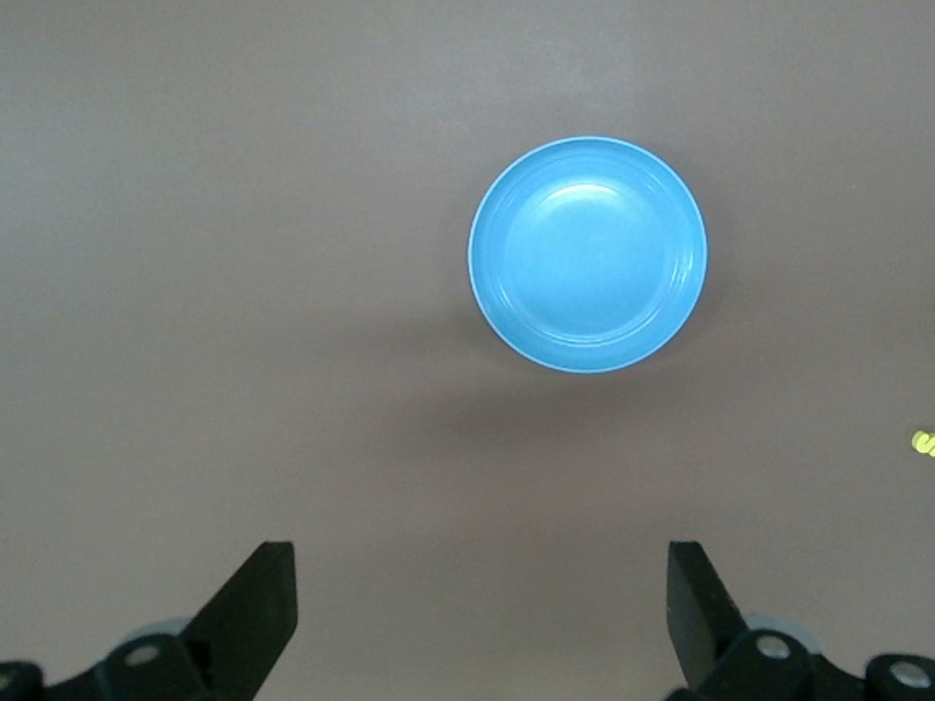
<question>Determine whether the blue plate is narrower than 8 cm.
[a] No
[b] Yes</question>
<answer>[a]</answer>
